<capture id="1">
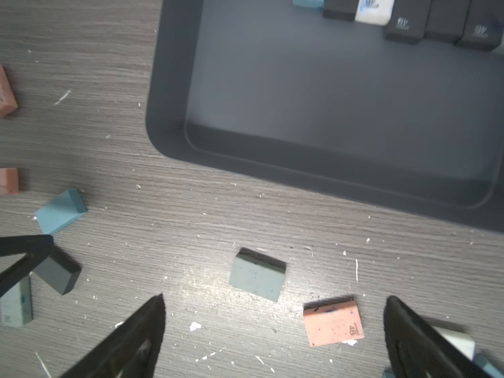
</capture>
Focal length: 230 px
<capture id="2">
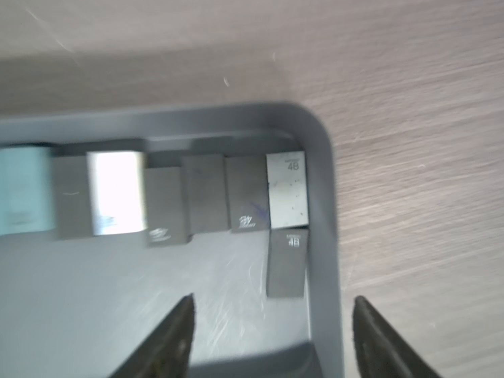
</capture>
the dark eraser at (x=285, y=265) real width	2.7 cm
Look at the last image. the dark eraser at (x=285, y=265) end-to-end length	4.7 cm
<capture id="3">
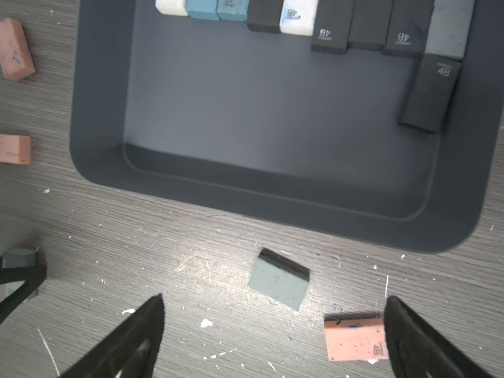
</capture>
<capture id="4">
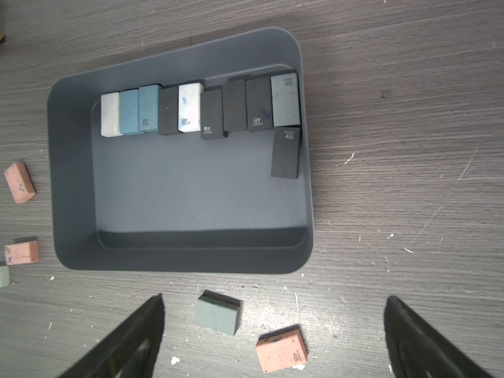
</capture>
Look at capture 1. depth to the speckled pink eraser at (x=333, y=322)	18.1 cm
